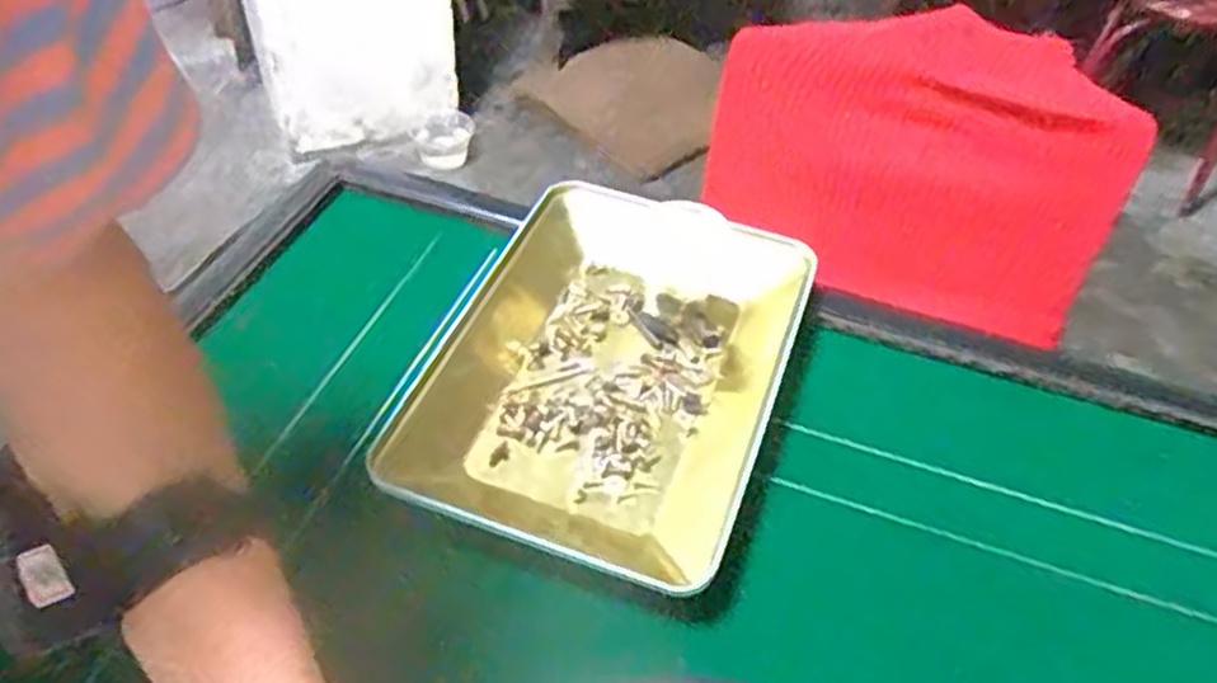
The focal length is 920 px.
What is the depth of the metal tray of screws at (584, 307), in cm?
61.6
